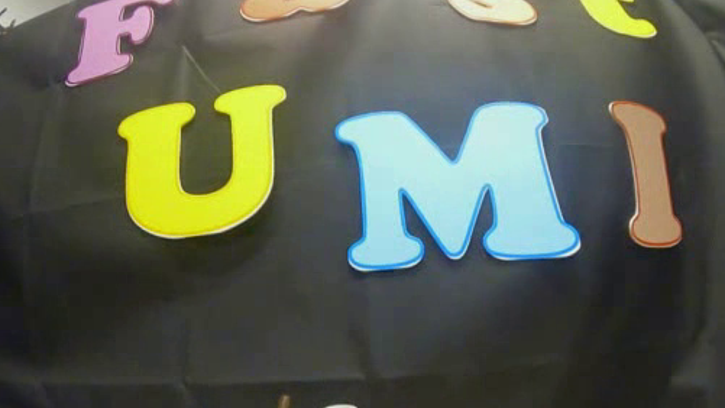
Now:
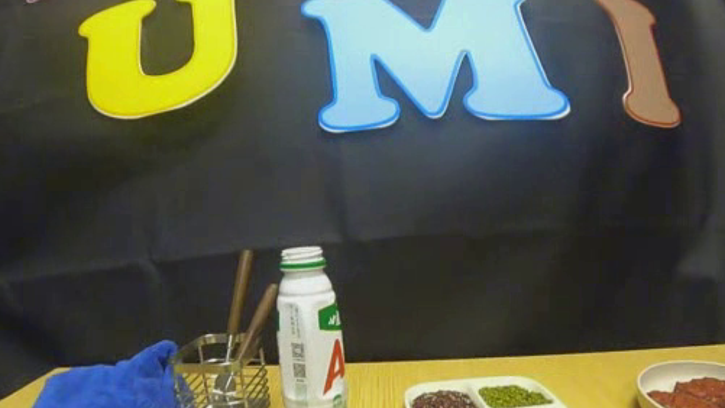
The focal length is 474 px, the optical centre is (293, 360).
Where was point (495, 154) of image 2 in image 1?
[509, 293]
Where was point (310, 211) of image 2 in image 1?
[337, 349]
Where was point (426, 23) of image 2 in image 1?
[452, 154]
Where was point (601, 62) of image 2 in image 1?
[612, 185]
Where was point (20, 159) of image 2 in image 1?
[59, 262]
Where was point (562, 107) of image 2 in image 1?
[573, 244]
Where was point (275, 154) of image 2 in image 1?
[306, 287]
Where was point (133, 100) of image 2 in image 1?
[173, 219]
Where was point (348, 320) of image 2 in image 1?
out of view
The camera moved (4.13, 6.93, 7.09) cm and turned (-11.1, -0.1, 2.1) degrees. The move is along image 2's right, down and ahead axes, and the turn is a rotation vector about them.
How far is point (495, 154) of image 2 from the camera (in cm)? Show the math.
Match in image 1: (509, 293)
Lens distortion: too large to triangulate
Depth ≈ 54.7 cm
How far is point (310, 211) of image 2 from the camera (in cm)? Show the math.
Match in image 1: (337, 349)
Lens distortion: too large to triangulate
Depth ≈ 63.6 cm
